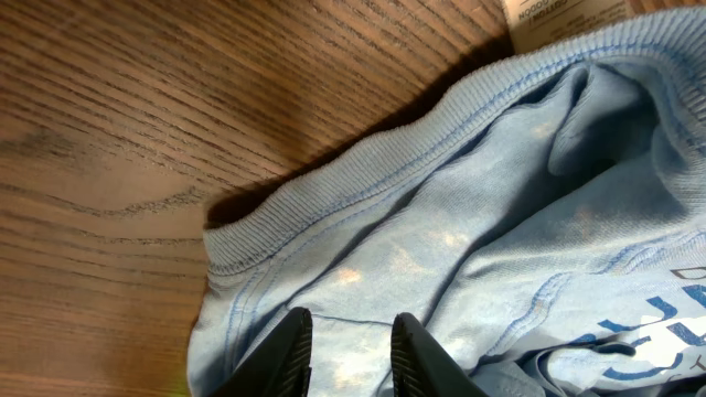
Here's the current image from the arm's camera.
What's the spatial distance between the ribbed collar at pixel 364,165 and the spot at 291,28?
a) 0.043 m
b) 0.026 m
a
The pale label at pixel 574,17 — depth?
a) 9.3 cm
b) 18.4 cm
a
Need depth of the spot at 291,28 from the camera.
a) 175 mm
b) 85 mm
b
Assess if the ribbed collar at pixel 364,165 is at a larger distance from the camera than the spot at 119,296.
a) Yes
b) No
b
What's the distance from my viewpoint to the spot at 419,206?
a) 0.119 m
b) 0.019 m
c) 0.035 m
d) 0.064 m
a
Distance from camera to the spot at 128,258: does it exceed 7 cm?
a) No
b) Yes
b
